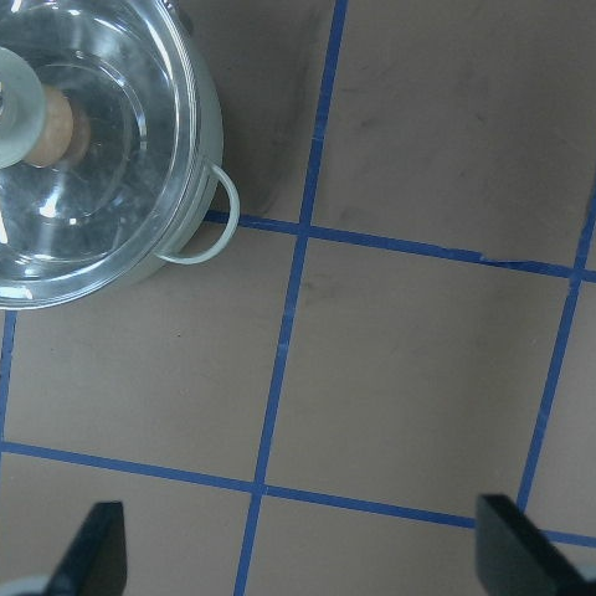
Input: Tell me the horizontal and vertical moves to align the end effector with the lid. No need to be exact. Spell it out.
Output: Left one hundred forty millimetres and up one hundred thirty-seven millimetres.
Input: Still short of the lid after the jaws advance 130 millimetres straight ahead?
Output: Yep.
